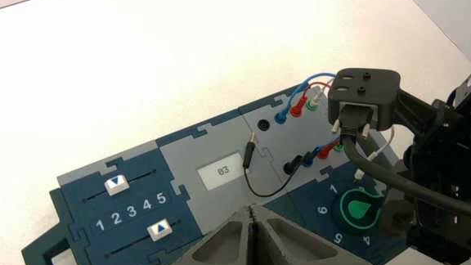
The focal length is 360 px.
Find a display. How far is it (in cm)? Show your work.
Position in the image: (221, 171)
Edges: (202, 180), (241, 163)
Apparent span = √((241 − 202)² + (180 − 163)²) = 43 px
Actual span ≈ 4.6 cm
Distance = focal length × actual span ÷ apparent span = 360 × 4.6 ÷ 43 = 38.5 cm
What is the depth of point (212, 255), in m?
0.09
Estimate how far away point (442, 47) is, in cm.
63.2
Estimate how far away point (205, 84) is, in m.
0.50
